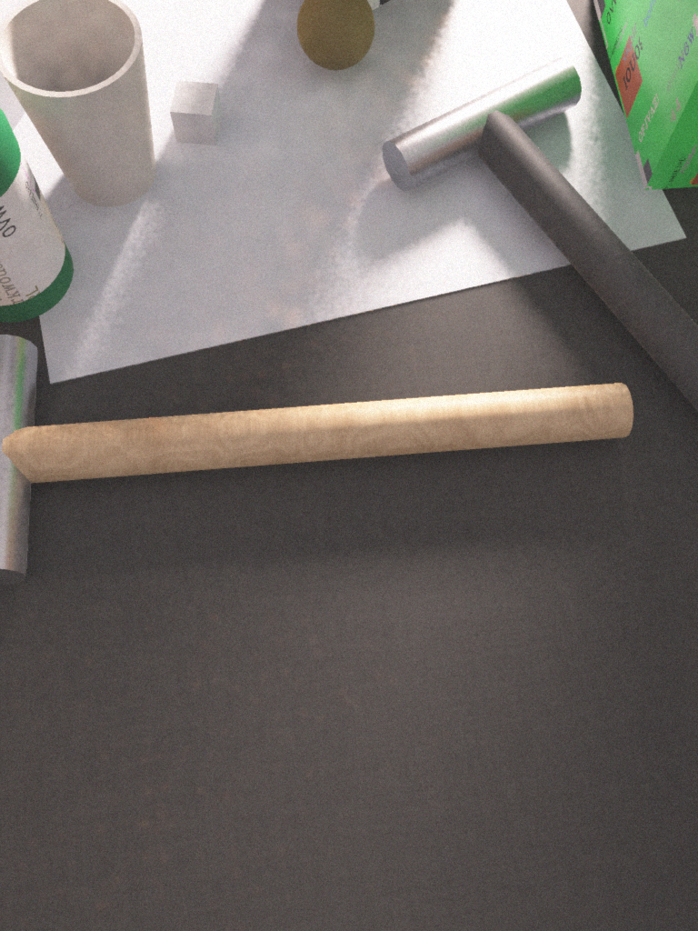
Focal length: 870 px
Where along the depth axis is the hammer at <552, 204>, counting from the camera? Give it in mm. A rough figure will do. Leave out the unit.
432
Note to self: check how much farther the cube at <196, 112> is from the camera than the cup at <94, 117>. Give it in mm. A rough figure will do. Leave out the unit.
63
The ball at <335, 32> is how far from the camera? Give it in mm. A rough figure will do. Leave out the unit.
460
Estimate the camera's range to the spot at <637, 411>. Give it in mm. A rough figure will do. Leave out the unit.
416
